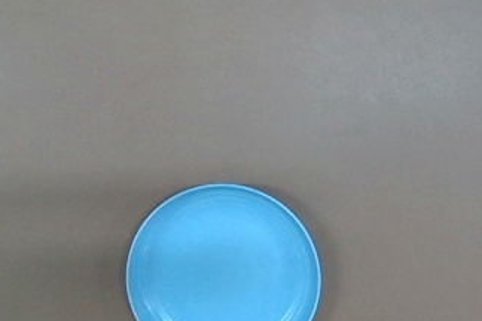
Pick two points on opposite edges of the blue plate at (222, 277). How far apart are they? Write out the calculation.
Real size ≈ 19.8 cm
Opposite edges: (125, 279), (320, 279)
Apparent size = 320 - 125 = 195 px
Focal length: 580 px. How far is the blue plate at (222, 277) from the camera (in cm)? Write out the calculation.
Depth = focal length × real size / apparent size = 580 × 19.8 / 195 = 58.9 cm
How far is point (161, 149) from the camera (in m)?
0.60
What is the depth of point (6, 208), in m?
0.61
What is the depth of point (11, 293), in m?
0.62
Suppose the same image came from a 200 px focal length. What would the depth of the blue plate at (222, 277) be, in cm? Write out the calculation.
Depth = focal length × real size / apparent size = 200 × 19.8 / 195 = 20.3 cm
